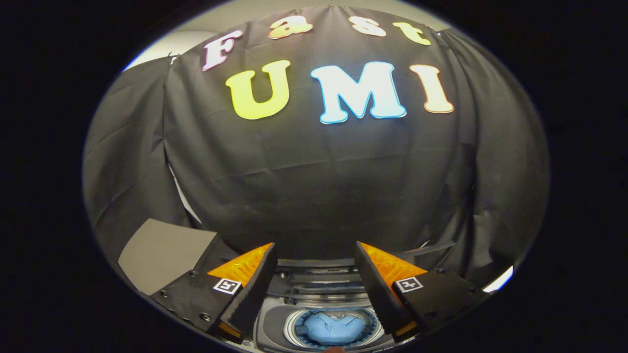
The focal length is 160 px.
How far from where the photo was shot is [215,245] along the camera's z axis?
0.748 ft

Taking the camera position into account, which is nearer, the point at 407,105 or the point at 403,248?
the point at 407,105

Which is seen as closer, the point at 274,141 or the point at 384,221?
the point at 274,141

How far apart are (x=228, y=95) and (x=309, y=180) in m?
0.610

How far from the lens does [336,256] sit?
33.77 inches

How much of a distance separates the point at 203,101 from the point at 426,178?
45.65 inches

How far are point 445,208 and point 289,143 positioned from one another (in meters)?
0.924

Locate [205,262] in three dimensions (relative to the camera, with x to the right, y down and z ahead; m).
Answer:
(-0.200, 0.169, 0.184)

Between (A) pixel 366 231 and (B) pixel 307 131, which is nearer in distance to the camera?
(B) pixel 307 131

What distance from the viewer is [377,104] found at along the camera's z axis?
0.510 m

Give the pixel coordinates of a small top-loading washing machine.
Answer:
(274, 318)

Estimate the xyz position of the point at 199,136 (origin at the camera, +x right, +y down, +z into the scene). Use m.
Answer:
(-0.595, -0.249, 0.589)

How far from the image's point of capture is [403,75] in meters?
0.434

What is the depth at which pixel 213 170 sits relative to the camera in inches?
26.40

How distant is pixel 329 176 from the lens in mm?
667

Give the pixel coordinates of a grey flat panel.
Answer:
(162, 252)

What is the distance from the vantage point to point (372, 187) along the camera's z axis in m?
0.660

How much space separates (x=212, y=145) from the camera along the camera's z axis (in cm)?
62.6

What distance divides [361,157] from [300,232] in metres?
0.533
